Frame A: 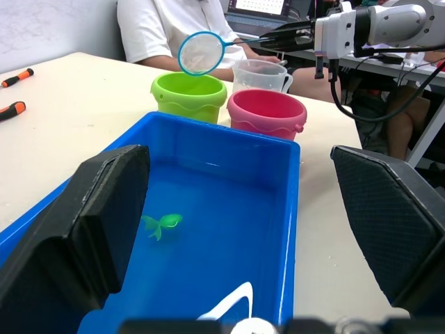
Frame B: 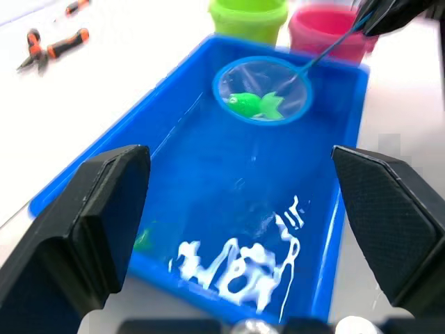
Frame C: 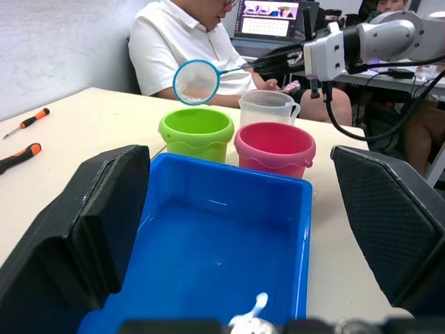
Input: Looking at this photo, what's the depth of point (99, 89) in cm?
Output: 81.7 centimeters
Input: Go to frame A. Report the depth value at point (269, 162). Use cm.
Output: 32.9 centimeters
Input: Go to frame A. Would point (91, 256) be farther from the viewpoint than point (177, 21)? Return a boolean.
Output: false
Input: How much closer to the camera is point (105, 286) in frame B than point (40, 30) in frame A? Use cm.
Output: 61.8 centimeters
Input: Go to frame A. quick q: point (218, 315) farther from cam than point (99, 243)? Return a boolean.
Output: true
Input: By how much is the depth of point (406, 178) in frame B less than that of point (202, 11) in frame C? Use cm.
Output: 85.4 centimeters
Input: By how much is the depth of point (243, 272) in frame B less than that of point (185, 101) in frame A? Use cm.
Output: 15.9 centimeters
